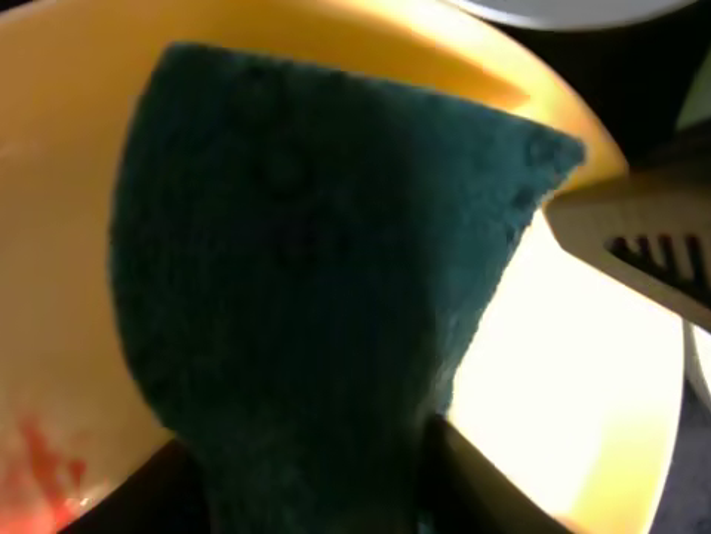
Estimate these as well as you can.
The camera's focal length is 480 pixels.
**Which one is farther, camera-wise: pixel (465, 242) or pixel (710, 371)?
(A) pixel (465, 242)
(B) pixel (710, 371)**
(B) pixel (710, 371)

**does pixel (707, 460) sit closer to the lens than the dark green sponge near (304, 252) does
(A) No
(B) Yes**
(A) No

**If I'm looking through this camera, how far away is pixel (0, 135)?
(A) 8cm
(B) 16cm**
(A) 8cm

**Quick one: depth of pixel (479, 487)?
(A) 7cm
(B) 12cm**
(A) 7cm

